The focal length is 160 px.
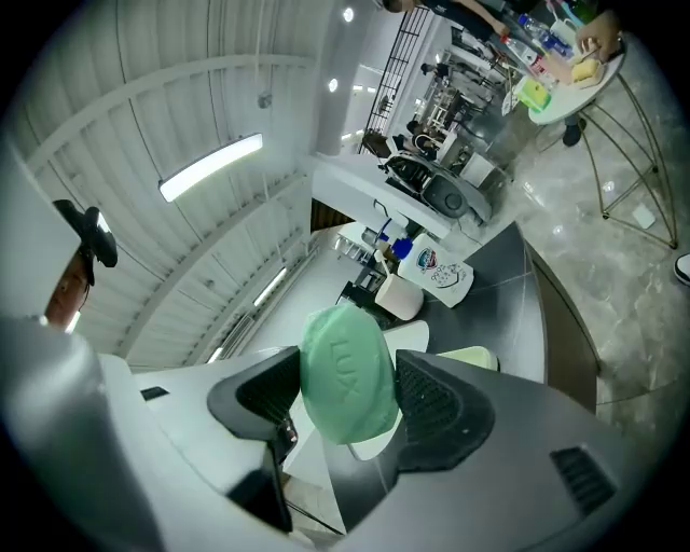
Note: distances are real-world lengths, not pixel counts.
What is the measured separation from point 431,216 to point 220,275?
11.689 ft

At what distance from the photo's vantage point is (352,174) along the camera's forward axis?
232.1 centimetres

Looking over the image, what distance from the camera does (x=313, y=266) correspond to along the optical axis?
15.483 feet

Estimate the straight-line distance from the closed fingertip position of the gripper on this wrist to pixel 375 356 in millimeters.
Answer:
34

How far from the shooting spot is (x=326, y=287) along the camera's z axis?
14.782 feet

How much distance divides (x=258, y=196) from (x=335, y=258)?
2938mm

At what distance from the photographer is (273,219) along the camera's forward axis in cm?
278.2

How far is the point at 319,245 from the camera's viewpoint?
483.9cm

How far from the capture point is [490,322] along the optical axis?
0.506 feet

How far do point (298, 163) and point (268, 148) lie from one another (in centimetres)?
78.5

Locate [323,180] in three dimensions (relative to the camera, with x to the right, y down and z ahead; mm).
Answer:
(-454, -1797, 3022)

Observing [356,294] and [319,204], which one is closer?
[356,294]

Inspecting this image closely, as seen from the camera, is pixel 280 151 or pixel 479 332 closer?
pixel 479 332

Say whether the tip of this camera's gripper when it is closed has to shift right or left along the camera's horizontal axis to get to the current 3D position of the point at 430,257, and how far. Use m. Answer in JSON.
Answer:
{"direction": "right", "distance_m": 0.131}

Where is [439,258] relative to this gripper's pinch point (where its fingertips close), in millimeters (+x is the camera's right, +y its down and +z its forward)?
(145, -70, 116)

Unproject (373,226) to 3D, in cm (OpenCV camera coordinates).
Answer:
(55.4, -88.1, 325.3)

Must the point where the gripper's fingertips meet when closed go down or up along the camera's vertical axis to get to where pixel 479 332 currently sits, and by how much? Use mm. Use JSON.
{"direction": "down", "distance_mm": 26}

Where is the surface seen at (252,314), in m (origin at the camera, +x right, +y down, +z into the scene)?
(-2.417, 1.149, 3.786)

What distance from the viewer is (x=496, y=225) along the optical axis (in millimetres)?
1216

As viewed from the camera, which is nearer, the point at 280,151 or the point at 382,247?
the point at 280,151

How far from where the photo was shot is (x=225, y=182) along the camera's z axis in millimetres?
1619

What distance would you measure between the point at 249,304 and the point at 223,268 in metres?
1.472

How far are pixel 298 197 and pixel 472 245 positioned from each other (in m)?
3.257

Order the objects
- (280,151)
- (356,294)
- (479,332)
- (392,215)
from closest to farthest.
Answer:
(479,332)
(356,294)
(280,151)
(392,215)

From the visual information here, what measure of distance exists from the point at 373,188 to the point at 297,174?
4.918ft

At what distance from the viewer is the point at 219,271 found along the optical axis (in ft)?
7.601

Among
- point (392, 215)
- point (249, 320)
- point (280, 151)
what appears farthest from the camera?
point (249, 320)
